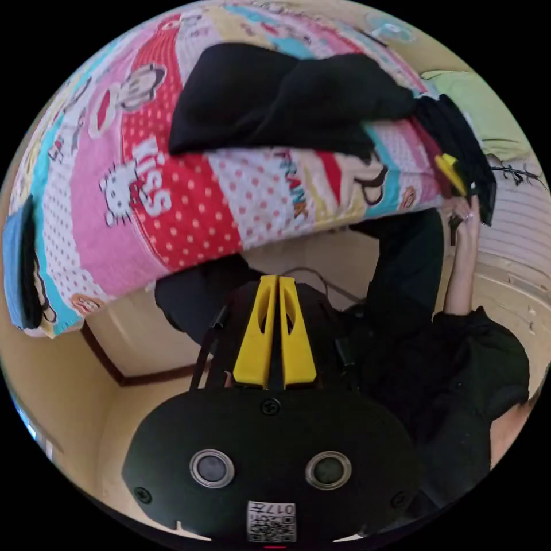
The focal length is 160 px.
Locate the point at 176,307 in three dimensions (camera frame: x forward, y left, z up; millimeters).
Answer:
(235, 169, -42)

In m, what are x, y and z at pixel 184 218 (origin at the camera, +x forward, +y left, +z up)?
(0.180, 0.122, 0.082)

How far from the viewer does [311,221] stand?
0.844 feet

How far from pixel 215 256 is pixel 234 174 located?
4.92 inches

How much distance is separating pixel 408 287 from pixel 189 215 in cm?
55.2

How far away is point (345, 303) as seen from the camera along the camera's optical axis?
3.943ft

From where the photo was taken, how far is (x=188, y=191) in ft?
0.56

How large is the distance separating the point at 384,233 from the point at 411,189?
0.833 ft

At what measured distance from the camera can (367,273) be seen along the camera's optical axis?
1.19m

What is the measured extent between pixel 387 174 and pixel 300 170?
0.20 metres

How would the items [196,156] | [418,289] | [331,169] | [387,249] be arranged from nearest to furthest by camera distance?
1. [196,156]
2. [331,169]
3. [418,289]
4. [387,249]

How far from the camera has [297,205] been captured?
228 mm

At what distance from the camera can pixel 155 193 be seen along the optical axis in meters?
0.15

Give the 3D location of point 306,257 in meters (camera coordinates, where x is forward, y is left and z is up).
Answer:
(1.002, -0.176, 0.152)

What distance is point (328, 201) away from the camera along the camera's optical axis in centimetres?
24.0

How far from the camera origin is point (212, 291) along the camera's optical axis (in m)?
0.23

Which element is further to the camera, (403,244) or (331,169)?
(403,244)

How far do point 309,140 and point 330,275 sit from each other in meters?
0.99

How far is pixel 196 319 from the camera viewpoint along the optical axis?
0.760 ft

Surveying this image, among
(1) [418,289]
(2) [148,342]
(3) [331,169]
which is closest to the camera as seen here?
(3) [331,169]

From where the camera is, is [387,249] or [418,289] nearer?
[418,289]

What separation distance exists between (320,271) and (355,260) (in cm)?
30.6

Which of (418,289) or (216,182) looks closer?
(216,182)
